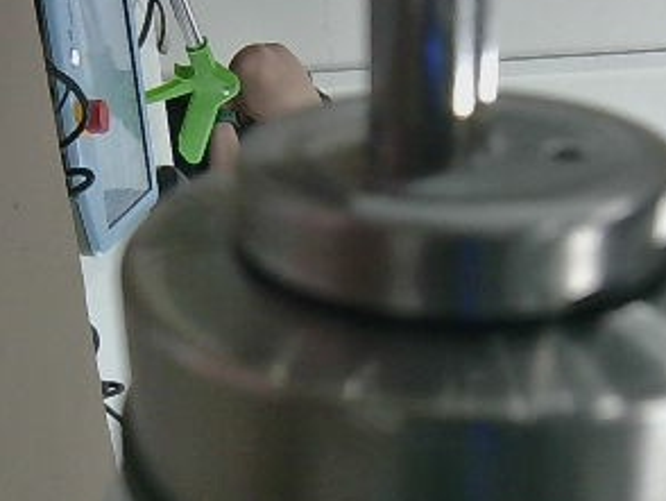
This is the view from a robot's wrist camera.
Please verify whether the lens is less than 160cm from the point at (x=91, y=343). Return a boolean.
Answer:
True
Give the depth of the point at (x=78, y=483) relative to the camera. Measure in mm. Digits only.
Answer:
616
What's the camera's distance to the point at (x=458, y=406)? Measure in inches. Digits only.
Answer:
7.4
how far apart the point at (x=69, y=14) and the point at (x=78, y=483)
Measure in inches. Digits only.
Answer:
16.2
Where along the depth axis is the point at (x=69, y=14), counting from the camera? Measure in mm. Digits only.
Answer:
853
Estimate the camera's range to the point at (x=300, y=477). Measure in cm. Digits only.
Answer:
19.5
